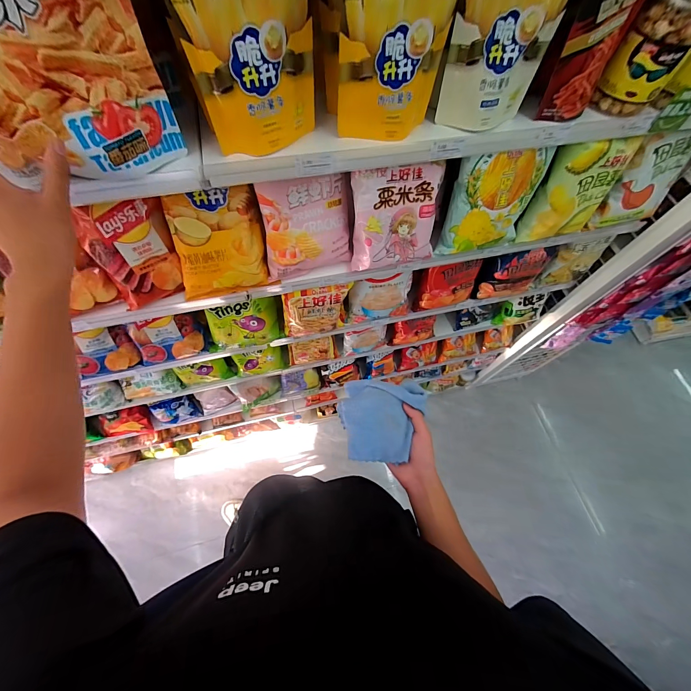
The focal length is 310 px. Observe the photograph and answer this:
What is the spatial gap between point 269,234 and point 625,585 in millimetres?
2284

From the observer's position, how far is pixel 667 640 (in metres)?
1.283

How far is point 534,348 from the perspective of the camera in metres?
1.253

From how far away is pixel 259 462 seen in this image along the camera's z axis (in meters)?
1.508

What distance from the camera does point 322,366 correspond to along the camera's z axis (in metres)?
1.078

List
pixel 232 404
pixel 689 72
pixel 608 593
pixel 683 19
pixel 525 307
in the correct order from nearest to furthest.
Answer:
1. pixel 683 19
2. pixel 689 72
3. pixel 525 307
4. pixel 232 404
5. pixel 608 593

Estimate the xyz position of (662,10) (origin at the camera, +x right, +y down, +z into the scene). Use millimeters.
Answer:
(411, -434, 398)

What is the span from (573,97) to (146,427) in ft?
4.378

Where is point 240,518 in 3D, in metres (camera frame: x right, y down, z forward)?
(-0.181, 0.297, 0.527)

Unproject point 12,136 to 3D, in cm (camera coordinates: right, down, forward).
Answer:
(-34.5, -21.7, 31.8)

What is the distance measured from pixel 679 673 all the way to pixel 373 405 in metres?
1.823

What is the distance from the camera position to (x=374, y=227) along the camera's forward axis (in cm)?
52.6

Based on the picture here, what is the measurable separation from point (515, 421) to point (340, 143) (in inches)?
69.37

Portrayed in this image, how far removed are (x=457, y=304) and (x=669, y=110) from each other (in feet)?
1.603

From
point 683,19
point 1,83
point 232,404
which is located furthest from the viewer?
point 232,404

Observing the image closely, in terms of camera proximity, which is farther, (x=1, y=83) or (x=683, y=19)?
(x=683, y=19)

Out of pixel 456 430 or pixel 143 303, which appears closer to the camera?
pixel 143 303

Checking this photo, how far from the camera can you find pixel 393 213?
1.709ft

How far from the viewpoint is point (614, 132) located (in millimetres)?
485

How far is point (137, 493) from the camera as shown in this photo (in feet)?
4.708

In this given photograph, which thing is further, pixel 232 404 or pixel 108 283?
pixel 232 404

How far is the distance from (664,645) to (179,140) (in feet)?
7.609

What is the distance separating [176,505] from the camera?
1394 millimetres
